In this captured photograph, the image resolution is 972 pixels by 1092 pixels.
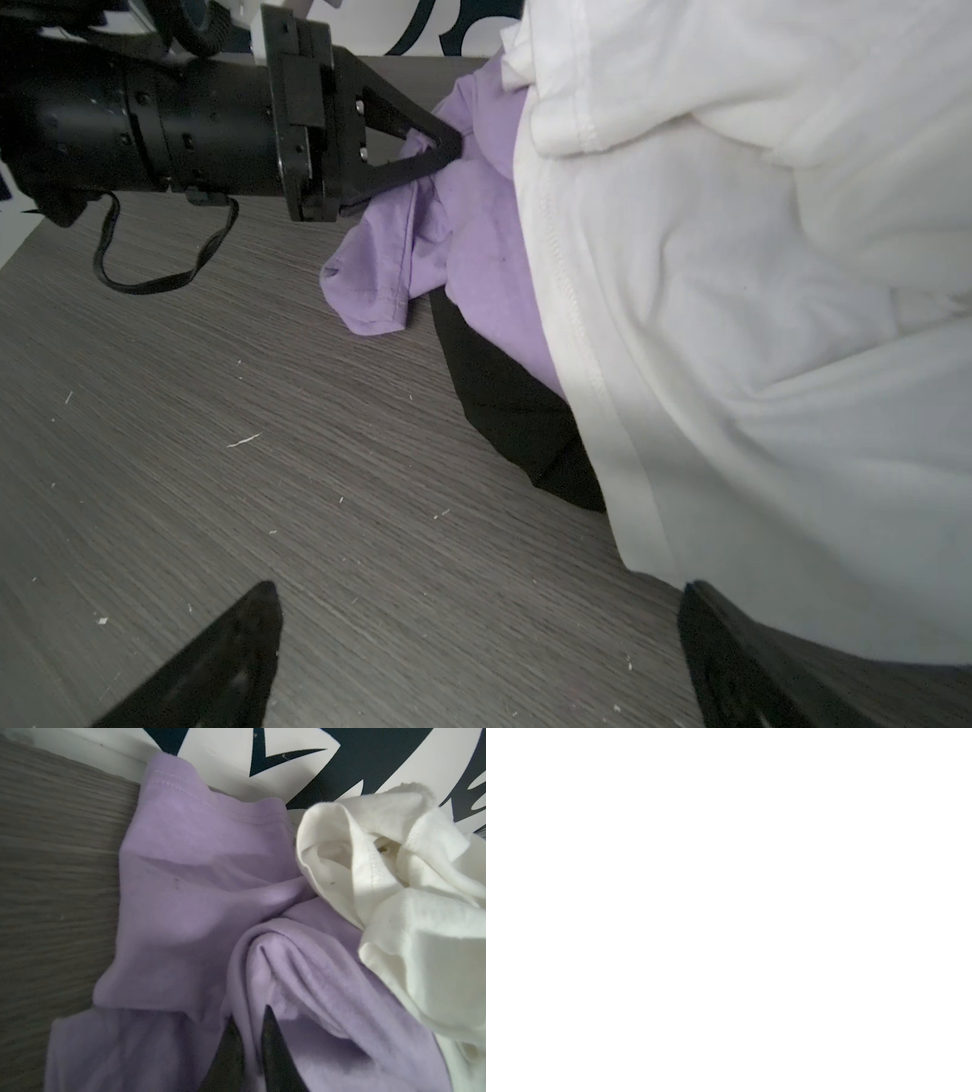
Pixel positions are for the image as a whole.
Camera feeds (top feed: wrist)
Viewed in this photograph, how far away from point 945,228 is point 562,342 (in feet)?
0.334

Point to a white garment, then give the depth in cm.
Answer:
[810,314], 11.4 cm

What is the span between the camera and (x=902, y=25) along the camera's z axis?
90mm

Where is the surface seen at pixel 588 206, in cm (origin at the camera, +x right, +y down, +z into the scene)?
(3.7, -5.3, 14.7)

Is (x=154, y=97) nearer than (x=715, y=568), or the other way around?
(x=715, y=568)

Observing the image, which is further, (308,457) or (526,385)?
(308,457)

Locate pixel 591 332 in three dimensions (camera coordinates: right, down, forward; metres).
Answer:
(0.039, -0.011, 0.149)

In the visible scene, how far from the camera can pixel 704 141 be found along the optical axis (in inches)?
5.21

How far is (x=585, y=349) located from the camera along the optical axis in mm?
151

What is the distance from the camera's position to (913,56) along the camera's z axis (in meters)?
0.090

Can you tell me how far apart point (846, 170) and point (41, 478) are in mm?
485

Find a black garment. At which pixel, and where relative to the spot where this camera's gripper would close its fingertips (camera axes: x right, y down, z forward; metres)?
(508, 404), offset (0.009, -0.033, 0.086)

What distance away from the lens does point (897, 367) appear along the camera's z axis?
0.101 m

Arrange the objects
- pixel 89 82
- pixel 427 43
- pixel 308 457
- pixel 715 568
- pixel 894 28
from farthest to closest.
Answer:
pixel 427 43 → pixel 308 457 → pixel 89 82 → pixel 715 568 → pixel 894 28

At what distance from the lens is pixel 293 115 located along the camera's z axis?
0.546ft

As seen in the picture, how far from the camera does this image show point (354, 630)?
194 mm

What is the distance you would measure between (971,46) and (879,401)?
0.244 ft

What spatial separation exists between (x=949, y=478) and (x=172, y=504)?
1.158 feet

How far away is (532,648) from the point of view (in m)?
0.168
